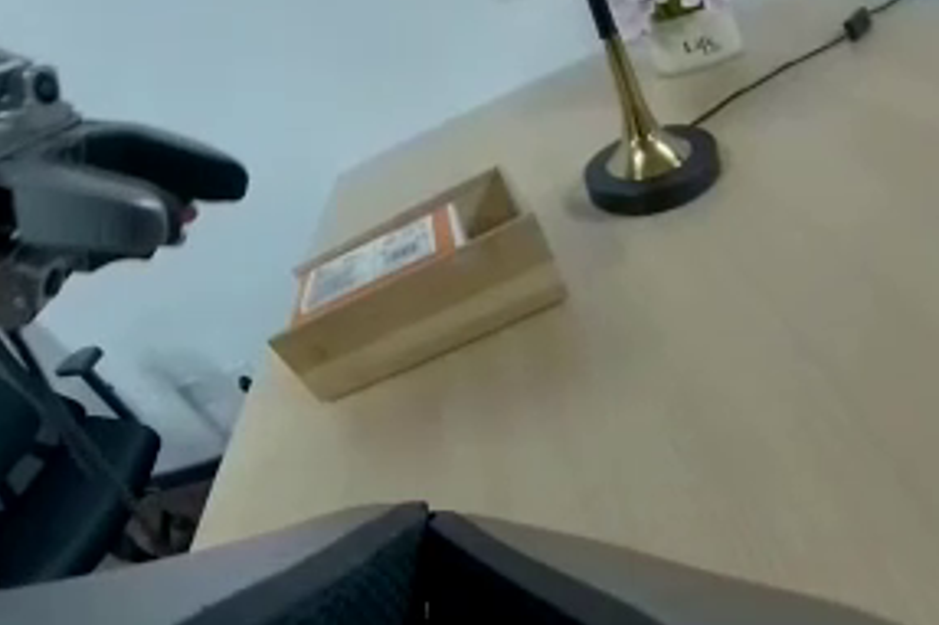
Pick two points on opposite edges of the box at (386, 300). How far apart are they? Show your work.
Real size: about 22.6 cm
Endpoints: (278, 352), (538, 229)
Size in the image = sqrt((538 - 278)^2 + (352 - 229)^2) = 288 px
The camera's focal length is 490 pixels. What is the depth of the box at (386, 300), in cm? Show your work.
Depth = focal length * real size / size in the image = 490 * 22.6 / 288 = 38.5 cm
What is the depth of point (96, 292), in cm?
118.3
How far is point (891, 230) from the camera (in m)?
0.28
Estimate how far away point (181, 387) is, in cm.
135.8
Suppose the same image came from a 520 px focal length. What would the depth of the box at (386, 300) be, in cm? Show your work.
Depth = focal length * real size / size in the image = 520 * 22.6 / 288 = 40.8 cm
